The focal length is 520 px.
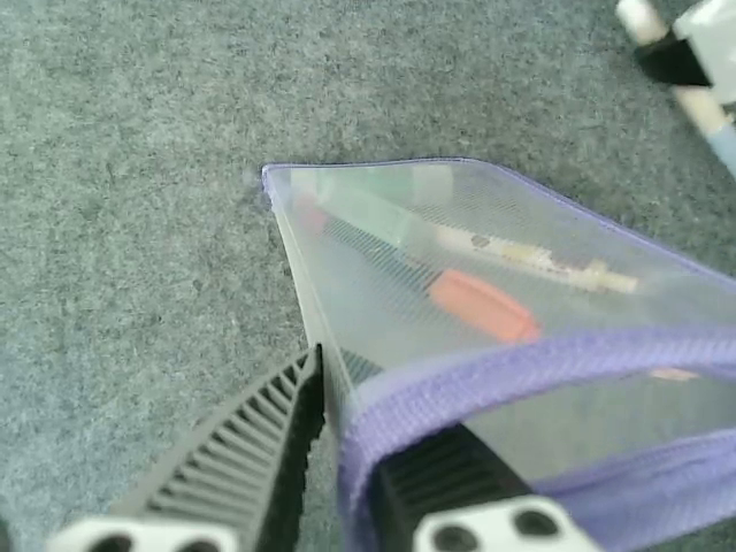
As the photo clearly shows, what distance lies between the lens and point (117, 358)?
263 mm

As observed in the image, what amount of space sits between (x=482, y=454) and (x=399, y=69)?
0.25m

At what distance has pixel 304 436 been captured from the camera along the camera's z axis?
10.9 centimetres

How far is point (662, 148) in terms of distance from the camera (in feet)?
1.01

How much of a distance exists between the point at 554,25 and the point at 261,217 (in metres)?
0.21

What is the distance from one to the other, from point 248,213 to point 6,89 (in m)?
0.14

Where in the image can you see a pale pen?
(535, 260)

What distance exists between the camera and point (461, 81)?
29.7 centimetres

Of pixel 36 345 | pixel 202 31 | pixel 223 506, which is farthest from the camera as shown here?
pixel 202 31

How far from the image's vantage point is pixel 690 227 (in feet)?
1.00

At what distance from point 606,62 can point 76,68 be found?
29.7 cm

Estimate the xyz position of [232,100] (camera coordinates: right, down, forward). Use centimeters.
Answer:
(-7.2, -9.5, 28.2)

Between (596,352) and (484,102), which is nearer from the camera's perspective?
(596,352)

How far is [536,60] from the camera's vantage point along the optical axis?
0.995ft

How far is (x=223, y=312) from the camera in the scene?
0.888ft

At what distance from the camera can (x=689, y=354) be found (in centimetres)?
9.9

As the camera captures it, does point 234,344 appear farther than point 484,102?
No

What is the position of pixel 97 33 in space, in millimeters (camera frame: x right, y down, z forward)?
(-143, -129, 276)
